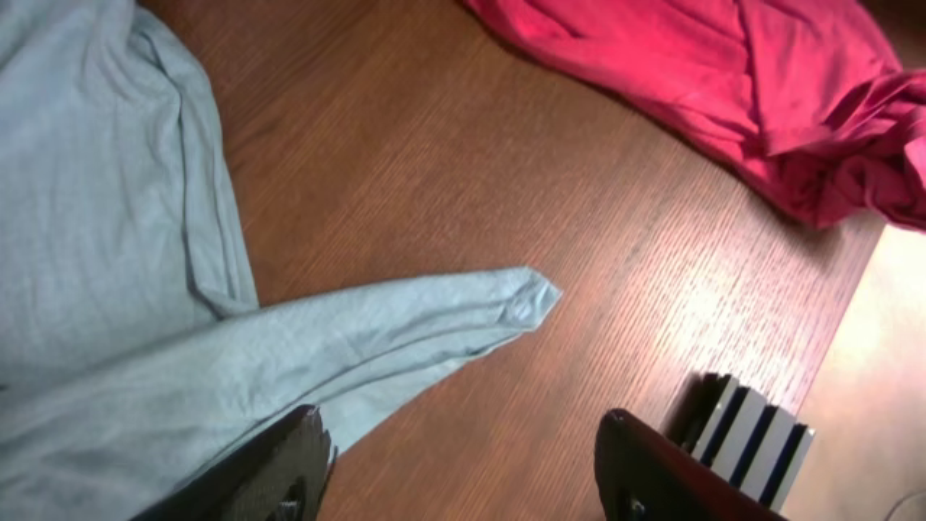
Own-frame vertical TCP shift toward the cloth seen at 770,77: up
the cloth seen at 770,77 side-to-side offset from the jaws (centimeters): right 21.7
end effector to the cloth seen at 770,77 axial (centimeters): 28.1
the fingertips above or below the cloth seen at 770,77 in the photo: below
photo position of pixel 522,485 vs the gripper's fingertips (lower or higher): lower
